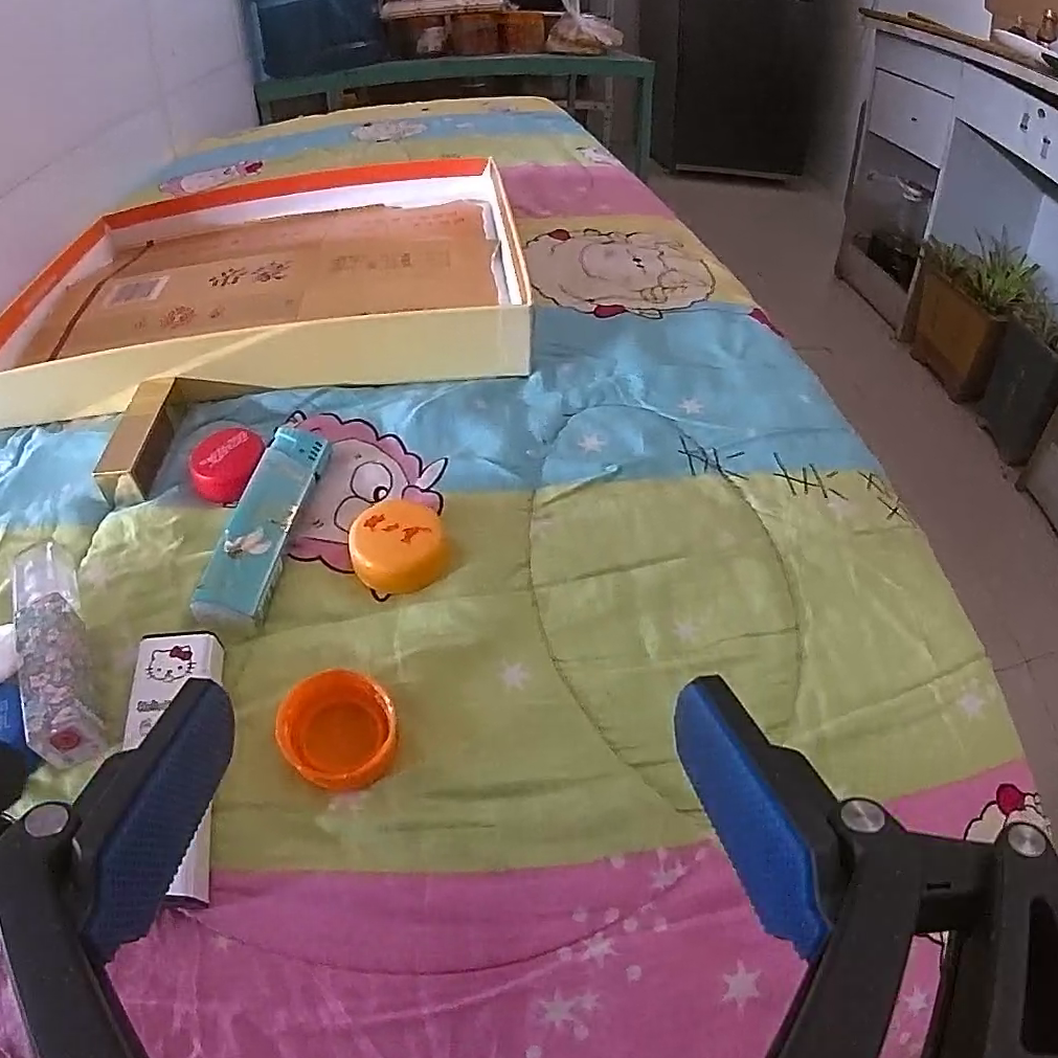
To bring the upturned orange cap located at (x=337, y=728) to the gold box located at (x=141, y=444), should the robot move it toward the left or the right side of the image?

Left

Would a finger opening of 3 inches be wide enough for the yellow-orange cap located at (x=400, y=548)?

Yes

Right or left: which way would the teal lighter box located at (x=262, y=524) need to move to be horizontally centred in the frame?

Right

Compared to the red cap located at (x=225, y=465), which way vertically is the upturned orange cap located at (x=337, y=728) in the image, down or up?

Down

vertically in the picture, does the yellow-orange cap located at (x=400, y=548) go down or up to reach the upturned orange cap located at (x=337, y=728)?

Down

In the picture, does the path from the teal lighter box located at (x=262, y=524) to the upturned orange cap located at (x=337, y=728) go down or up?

Down

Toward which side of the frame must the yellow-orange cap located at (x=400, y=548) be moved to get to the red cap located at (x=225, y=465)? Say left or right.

Left

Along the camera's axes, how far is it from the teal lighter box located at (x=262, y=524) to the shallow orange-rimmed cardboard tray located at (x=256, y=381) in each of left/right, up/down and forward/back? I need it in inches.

Left 0.9 inches, up 2.3 inches, forward 2.4 inches

